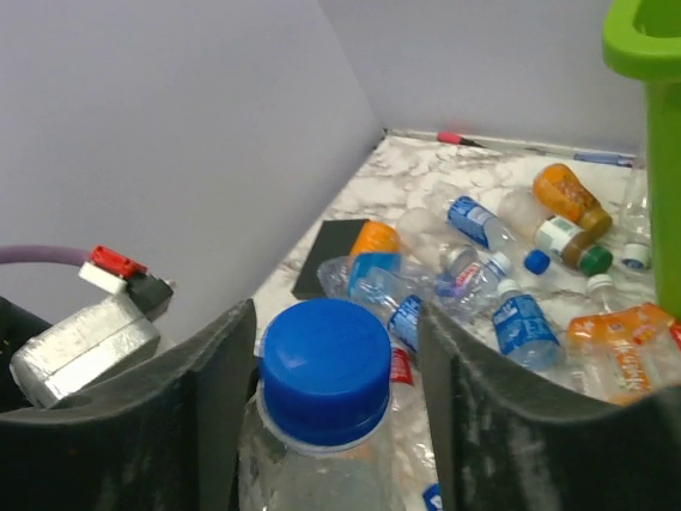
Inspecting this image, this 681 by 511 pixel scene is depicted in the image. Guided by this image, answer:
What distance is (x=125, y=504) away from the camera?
6.4 centimetres

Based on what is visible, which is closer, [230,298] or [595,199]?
[595,199]

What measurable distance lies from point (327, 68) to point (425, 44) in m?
0.21

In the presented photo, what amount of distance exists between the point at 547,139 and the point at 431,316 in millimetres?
760

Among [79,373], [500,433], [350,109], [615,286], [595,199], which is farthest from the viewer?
[350,109]

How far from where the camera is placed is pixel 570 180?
0.63m

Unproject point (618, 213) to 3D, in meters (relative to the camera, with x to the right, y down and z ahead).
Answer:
(0.382, -0.058, 0.627)

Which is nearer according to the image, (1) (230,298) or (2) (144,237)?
(2) (144,237)

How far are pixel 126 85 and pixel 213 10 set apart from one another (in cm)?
18.6

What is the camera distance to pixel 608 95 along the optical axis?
2.127ft

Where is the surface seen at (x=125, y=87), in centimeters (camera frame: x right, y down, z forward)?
(-30.8, -24.0, 67.6)

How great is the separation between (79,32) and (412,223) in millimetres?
528

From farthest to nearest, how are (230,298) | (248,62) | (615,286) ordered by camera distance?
(230,298) > (248,62) > (615,286)

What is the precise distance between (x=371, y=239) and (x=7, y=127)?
50.4 centimetres

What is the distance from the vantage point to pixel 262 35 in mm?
799

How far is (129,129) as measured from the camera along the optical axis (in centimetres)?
69.6

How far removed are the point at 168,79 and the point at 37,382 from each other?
2.154ft

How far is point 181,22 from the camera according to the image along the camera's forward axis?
0.70 meters

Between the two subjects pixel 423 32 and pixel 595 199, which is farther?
pixel 423 32

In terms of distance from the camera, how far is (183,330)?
84.2 centimetres

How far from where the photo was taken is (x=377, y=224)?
747 millimetres

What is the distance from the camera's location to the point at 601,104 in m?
0.67

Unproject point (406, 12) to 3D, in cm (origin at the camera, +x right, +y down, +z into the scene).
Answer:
(10.8, -39.8, 75.7)
